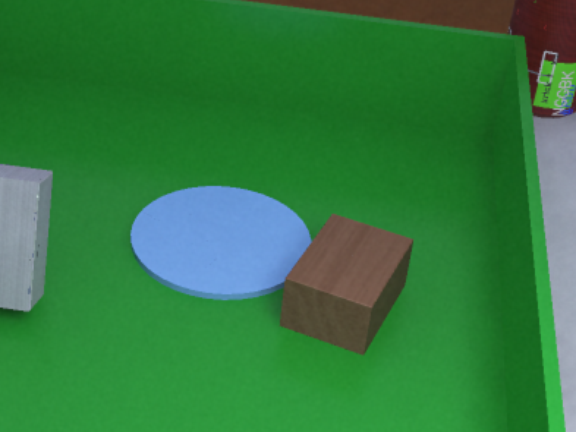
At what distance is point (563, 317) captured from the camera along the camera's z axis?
68.4 cm

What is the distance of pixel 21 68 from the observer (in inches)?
32.95

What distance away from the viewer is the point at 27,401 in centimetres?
58.7

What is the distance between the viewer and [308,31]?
0.799 metres

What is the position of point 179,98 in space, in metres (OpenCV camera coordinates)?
(-0.073, -0.079, 0.832)

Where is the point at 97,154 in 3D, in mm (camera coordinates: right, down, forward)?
(-118, -38, 768)

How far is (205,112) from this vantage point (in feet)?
2.695

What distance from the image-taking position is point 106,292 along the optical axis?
66.0 centimetres

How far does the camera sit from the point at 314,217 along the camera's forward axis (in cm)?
73.4

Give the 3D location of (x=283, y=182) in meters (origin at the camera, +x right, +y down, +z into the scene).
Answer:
(-0.003, -0.021, 0.761)

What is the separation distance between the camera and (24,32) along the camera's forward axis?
2.695ft

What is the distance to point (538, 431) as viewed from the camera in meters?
0.524
